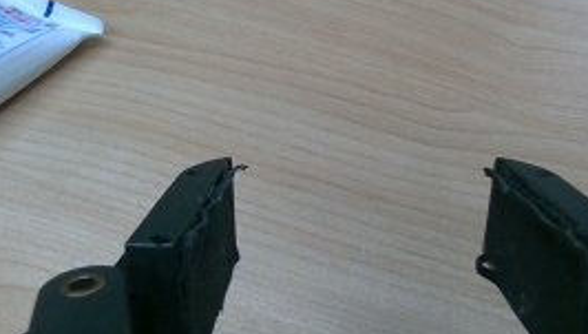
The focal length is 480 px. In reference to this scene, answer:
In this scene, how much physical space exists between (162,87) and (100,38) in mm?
43

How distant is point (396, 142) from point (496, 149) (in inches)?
1.48

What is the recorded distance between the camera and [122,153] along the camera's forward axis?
0.179 meters

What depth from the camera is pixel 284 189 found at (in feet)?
0.554

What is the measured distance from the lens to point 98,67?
20.4cm

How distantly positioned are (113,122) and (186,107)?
2.8 centimetres

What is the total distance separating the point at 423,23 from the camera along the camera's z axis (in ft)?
0.712

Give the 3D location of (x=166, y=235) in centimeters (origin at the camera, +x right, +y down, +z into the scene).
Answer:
(-1.8, 1.0, 7.1)

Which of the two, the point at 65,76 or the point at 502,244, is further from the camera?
the point at 65,76

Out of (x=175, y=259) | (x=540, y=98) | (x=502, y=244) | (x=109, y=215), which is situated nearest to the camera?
(x=175, y=259)

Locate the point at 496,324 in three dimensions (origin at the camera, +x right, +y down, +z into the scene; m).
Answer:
(0.061, 0.047, 0.141)

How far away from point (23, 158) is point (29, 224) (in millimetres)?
29

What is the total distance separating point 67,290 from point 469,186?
0.138 meters

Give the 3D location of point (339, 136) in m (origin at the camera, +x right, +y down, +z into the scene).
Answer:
(0.017, -0.012, 0.181)

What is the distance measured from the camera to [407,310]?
0.471 ft

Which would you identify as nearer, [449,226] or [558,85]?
[449,226]

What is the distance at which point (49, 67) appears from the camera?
0.199 meters

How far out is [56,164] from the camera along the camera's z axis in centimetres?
17.6

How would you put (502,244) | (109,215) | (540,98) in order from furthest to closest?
(540,98)
(109,215)
(502,244)

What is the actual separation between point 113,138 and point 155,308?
0.125 metres

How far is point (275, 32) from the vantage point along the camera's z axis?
21.5cm

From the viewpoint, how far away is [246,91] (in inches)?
7.68

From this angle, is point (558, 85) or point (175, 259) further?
point (558, 85)
